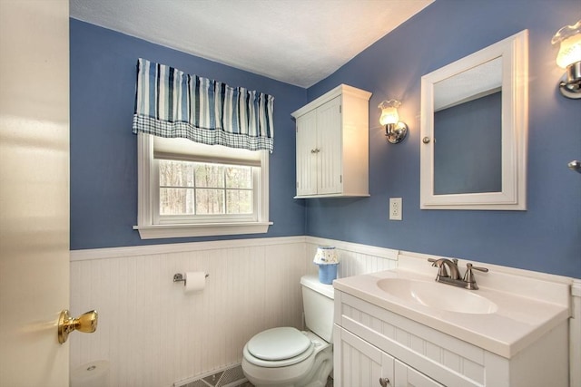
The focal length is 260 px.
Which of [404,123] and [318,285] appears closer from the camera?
[404,123]

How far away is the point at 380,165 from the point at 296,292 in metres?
1.30

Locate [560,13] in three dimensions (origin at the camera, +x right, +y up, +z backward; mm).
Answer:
(1014, 678, -958)

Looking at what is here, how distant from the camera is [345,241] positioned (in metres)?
1.90

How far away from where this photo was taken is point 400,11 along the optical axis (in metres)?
1.44

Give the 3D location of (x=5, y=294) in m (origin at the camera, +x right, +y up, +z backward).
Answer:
(-0.40, -0.14, -0.36)

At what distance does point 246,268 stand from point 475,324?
59.9 inches

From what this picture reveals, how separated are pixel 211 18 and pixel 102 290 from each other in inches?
68.4

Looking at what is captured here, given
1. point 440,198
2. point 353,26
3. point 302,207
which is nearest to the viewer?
point 440,198

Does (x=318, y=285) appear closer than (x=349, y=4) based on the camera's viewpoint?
No

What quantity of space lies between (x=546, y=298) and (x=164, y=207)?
203 centimetres

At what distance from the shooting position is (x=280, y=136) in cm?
220

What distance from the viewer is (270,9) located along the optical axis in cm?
142

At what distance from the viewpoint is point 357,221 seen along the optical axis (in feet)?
5.94

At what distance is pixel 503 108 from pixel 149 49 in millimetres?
2038

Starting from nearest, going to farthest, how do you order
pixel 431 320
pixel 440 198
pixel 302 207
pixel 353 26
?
pixel 431 320 < pixel 440 198 < pixel 353 26 < pixel 302 207

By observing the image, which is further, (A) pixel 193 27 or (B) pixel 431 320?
(A) pixel 193 27

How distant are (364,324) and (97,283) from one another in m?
1.53

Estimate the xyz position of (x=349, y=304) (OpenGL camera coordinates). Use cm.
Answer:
(28, -52, -119)

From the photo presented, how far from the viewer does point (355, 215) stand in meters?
1.83

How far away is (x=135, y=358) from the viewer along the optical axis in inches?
62.9

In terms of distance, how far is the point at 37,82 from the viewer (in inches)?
18.8

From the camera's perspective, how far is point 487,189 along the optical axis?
1138 millimetres
